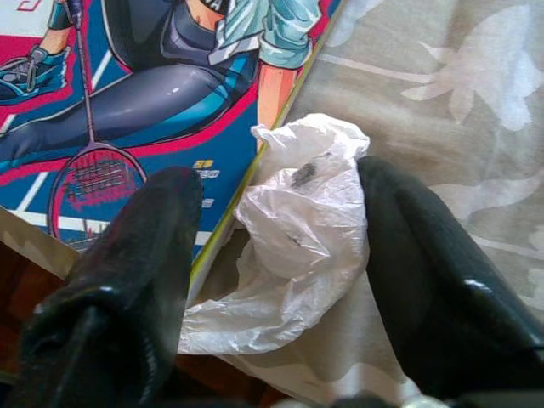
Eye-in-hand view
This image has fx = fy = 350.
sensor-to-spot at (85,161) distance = 11.9 cm
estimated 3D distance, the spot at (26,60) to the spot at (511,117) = 18.0 cm
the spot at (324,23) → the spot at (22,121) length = 11.6 cm
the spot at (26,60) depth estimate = 13.1 cm
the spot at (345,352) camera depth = 10.8 cm
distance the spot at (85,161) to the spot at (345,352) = 10.9 cm
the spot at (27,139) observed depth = 12.2 cm
